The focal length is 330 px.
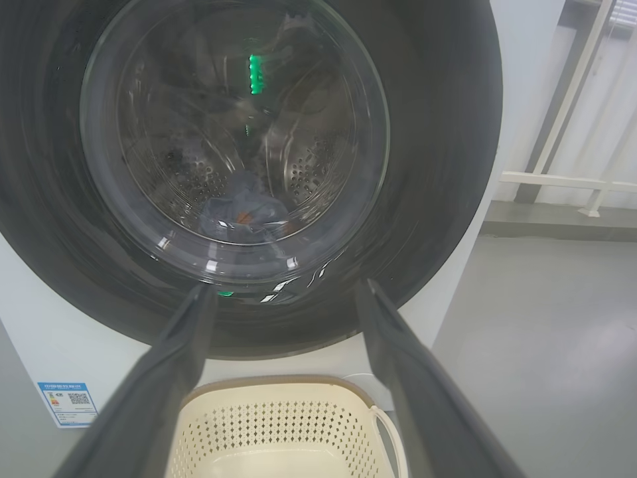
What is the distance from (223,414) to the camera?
1.650 ft

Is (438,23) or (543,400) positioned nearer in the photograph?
(438,23)

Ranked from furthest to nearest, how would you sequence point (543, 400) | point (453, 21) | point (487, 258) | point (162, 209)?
point (487, 258) → point (543, 400) → point (162, 209) → point (453, 21)

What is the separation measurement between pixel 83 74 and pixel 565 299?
135.9 centimetres

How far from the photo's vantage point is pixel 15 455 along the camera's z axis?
407mm

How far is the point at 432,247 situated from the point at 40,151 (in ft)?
1.366

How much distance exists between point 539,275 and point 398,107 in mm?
1181

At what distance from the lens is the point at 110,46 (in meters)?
0.291

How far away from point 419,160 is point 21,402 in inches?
27.73

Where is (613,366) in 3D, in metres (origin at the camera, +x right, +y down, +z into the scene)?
(0.763, 0.328, 0.840)

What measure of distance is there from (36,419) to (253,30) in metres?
0.641

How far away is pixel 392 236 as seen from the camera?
1.242 feet

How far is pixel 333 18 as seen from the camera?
297 mm

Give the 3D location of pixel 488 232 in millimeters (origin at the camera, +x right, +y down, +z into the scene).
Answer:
(713, -24, 1412)

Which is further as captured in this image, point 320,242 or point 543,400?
point 543,400

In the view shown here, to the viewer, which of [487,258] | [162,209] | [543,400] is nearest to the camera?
[162,209]

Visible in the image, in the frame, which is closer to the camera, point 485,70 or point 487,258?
point 485,70

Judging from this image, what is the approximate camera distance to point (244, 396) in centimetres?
50.4

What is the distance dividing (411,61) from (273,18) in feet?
0.437

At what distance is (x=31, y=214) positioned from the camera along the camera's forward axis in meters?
0.296

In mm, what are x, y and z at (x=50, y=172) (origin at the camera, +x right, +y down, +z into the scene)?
(-270, -67, 304)

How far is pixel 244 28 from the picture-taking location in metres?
0.310

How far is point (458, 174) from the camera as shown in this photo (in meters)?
0.330
